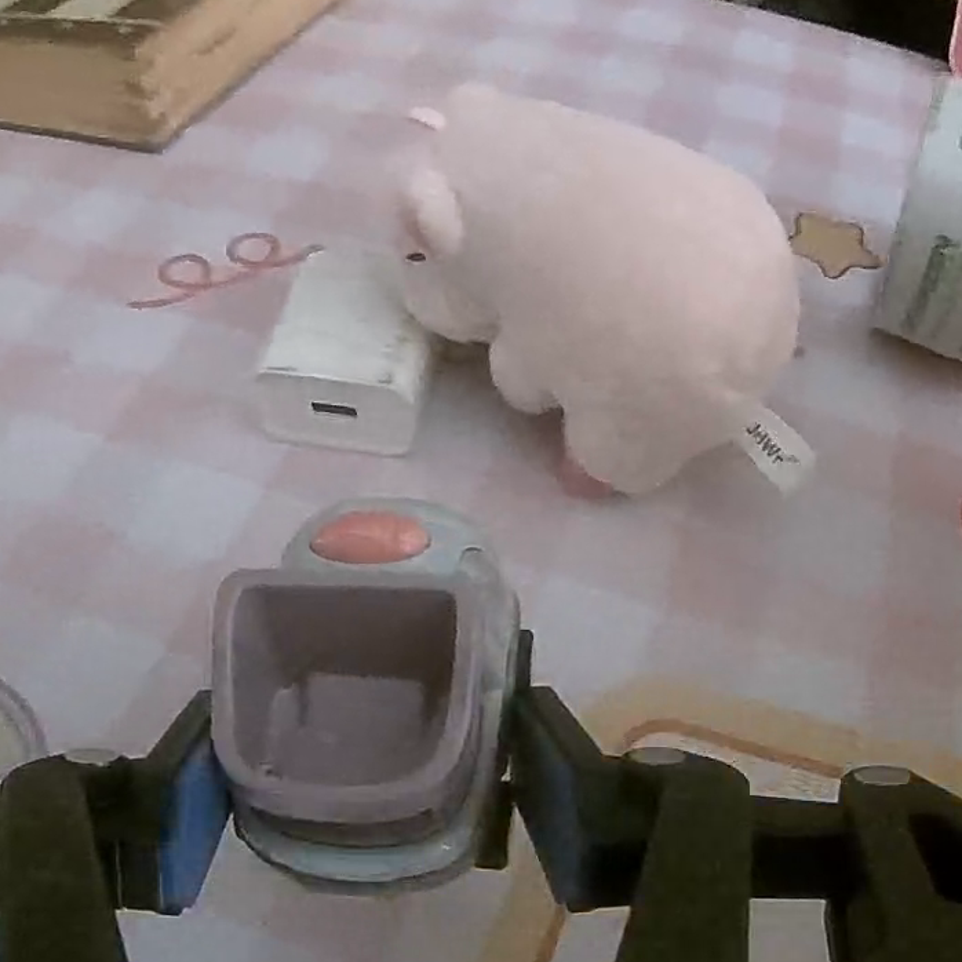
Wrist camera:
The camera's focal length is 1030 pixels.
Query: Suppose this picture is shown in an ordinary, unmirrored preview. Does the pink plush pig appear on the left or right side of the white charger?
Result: right
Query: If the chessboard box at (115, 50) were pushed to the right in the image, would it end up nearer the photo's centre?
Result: yes
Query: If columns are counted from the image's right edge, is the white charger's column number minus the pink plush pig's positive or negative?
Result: positive
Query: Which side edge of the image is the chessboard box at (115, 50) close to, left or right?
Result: left
